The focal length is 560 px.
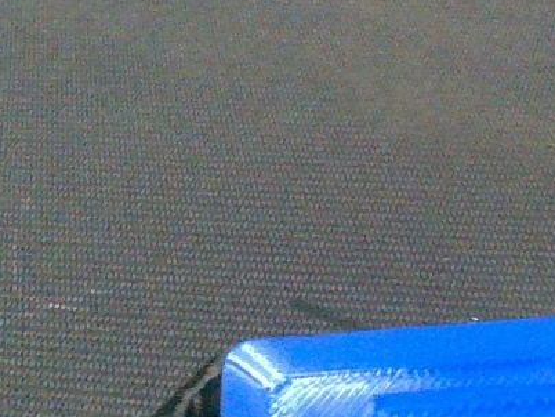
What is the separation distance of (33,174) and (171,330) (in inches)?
2.81

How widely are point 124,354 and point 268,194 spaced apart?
0.06 metres

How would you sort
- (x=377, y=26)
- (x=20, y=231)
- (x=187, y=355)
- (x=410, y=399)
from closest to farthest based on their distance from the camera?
(x=410, y=399) → (x=187, y=355) → (x=20, y=231) → (x=377, y=26)

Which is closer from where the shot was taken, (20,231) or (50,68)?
(20,231)

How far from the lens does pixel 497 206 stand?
0.15 m

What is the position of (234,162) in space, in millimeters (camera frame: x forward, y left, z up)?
(172, 13, 14)

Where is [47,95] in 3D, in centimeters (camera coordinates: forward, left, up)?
(19.8, 7.5, 3.7)

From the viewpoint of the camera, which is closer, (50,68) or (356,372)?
(356,372)

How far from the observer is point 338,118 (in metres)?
0.18

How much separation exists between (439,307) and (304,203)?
0.05 meters

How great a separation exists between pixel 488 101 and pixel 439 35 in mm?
34

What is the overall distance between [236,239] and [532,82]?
10.8 centimetres

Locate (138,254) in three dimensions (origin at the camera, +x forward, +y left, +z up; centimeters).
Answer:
(15.7, 3.7, -1.3)

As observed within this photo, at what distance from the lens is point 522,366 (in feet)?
0.21

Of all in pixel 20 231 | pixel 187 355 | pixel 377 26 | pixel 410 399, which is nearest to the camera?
pixel 410 399

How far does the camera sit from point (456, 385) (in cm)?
6.4

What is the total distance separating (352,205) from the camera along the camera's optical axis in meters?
0.16

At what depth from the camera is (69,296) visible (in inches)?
6.02

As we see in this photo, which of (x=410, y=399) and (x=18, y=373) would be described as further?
(x=18, y=373)

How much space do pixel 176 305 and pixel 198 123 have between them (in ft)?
0.21

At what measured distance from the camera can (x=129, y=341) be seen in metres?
0.14

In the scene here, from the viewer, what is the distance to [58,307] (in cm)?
15.1

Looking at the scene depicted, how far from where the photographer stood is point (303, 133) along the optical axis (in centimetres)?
17.5
